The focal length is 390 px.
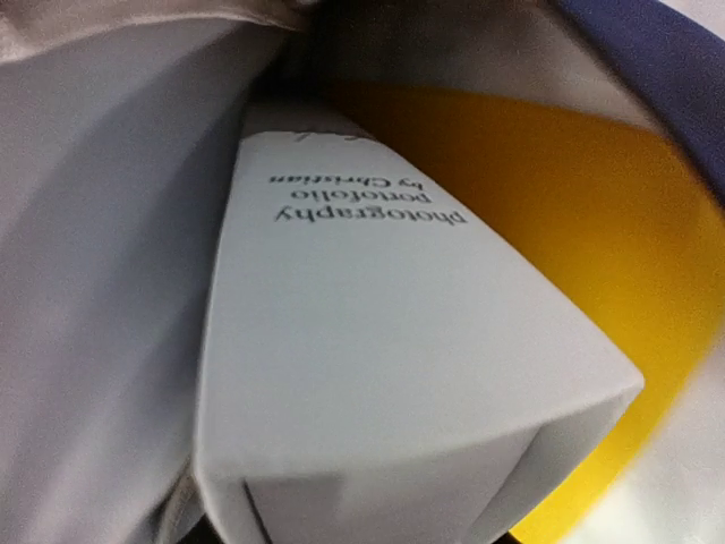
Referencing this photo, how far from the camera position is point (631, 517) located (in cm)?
11.3

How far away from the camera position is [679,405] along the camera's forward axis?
0.334 ft

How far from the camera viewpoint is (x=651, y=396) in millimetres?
111

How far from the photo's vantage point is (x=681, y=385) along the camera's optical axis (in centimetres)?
10.1

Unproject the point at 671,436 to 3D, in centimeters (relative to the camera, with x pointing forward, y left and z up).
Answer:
(10.4, -11.9, -6.1)

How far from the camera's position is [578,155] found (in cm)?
12.1

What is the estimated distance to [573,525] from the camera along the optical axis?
0.138 metres

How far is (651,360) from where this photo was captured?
11.1 cm

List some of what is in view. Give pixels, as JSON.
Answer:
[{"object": "yellow book", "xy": [544, 193]}]

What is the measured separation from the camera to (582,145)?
11.8cm

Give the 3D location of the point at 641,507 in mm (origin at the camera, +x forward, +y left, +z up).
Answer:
(110, -118, -96)
